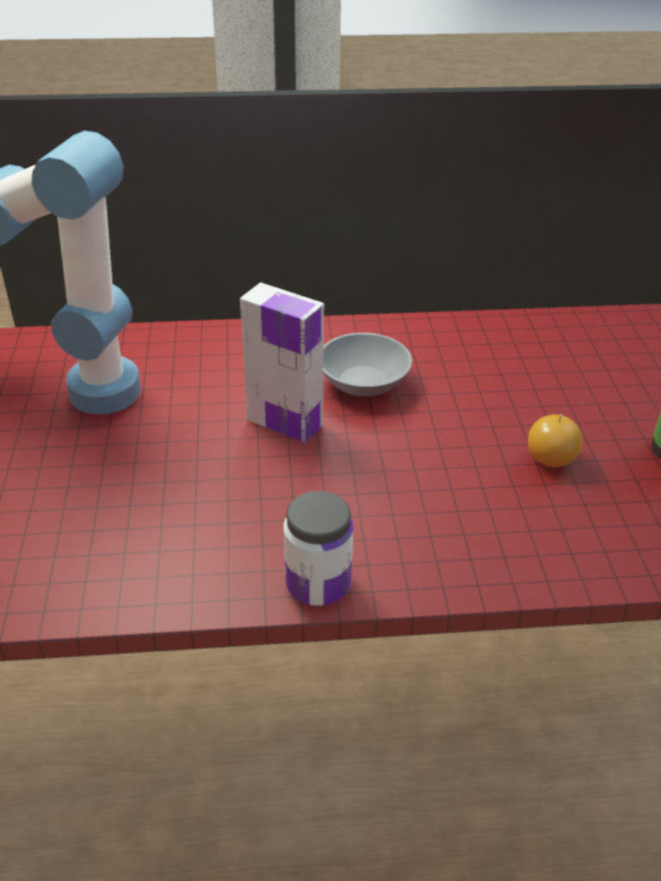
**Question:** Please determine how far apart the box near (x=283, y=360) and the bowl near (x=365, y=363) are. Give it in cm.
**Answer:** 21.0 centimeters

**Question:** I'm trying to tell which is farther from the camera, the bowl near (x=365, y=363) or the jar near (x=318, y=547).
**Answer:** The bowl

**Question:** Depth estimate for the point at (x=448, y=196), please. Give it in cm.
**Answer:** 157.5 centimeters

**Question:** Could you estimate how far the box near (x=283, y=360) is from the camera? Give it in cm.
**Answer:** 107.4 centimeters

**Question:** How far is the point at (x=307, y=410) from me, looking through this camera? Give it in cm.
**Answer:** 110.9 centimeters

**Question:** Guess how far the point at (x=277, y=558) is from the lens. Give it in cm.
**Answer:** 98.6 centimeters

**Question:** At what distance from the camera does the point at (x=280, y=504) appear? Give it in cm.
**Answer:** 105.1 centimeters

